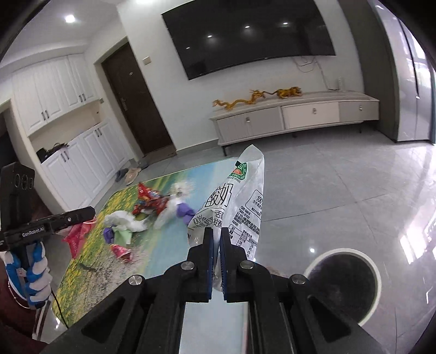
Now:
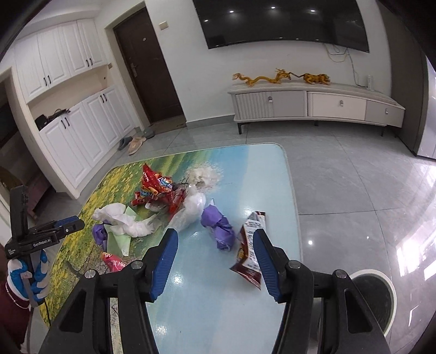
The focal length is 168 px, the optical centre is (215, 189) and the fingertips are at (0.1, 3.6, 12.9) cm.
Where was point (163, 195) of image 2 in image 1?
[153, 202]
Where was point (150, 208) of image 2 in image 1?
[144, 212]
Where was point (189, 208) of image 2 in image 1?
[170, 207]
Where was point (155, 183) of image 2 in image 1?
[147, 194]
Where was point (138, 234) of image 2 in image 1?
[137, 229]
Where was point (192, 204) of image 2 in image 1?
[172, 204]
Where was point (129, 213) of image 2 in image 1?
[130, 215]
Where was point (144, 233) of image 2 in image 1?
[141, 229]
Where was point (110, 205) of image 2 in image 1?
[116, 211]
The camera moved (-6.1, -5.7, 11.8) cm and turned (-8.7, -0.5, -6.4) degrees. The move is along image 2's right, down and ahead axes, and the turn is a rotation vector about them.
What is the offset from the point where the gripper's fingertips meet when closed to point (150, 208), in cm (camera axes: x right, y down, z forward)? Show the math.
In image 1: (144, 212)
Lens distortion: small
Without the rotation = (144, 212) rotated by (8.7, 0.5, 6.4) degrees = (145, 178)
Shift in y = 178 - 208 = -30 px
Pixels from centre = 178 - 189 = -11 px
Depth = (focal length * move down - pixels from centre * move ahead) / shift = (168 * (-5.7) - (-11) * 11.8) / (-30) = (-957.6 - (-129.8)) / (-30) = -827.8 / (-30) = 27.6 cm
Right of the camera ~ -11.3 cm
Down from the camera ~ 3.2 cm
From the fingertips = (right, down, depth) - fingertips = (-11.3, 3.2, 27.6) - (0.1, 3.6, 12.9) = (-11.4, -0.4, 14.7) cm
If I closed now, would that point be between the fingertips? no
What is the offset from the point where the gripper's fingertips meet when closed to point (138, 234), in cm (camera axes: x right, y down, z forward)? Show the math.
In image 1: (137, 229)
Lens distortion: large, but it has little effect on this depth
Without the rotation = (137, 229) rotated by (8.7, 0.5, 6.4) degrees = (138, 194)
Shift in y = 194 - 234 = -40 px
Pixels from centre = 194 - 189 = 5 px
Depth = (focal length * move down - pixels from centre * move ahead) / shift = (168 * (-5.7) - 5 * 11.8) / (-40) = (-957.6 - 59) / (-40) = -1016.6 / (-40) = 25.4 cm
Right of the camera ~ -12.9 cm
Down from the camera ~ 7.5 cm
From the fingertips = (right, down, depth) - fingertips = (-12.9, 7.5, 25.4) - (0.1, 3.6, 12.9) = (-13.0, 3.9, 12.5) cm
If I closed now, would that point be between the fingertips? no
